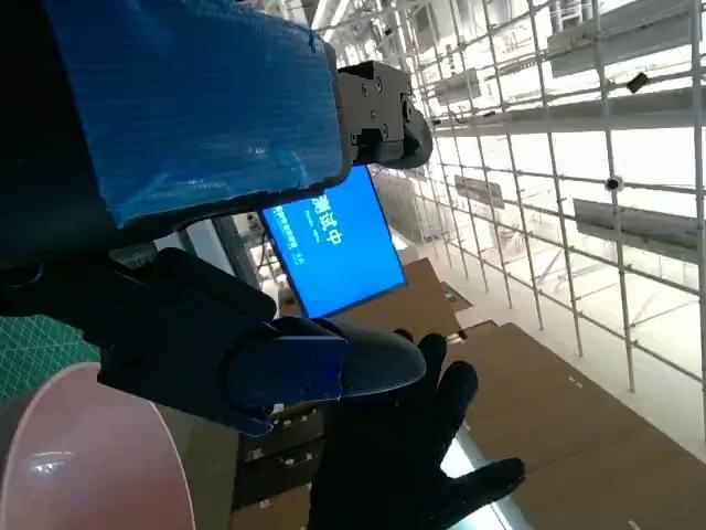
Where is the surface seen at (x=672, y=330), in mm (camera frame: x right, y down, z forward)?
(2187, 428, 2918)

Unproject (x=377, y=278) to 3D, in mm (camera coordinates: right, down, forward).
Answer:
(85, 35, 1394)

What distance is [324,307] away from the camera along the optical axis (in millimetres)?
1375

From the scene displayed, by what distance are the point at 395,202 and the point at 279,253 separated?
15.162 feet

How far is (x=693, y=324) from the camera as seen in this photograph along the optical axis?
9.044 ft

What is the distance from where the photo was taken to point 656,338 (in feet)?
9.974

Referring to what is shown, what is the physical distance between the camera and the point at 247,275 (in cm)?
125.9

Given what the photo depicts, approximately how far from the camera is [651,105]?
2.438 metres

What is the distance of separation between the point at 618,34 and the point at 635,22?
0.416ft

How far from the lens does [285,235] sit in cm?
130.2

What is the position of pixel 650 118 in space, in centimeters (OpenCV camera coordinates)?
(172.0, -85.8, 246.5)

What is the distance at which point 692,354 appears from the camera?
9.152 ft

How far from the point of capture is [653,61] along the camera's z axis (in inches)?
94.87

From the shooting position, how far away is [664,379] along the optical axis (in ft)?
9.775
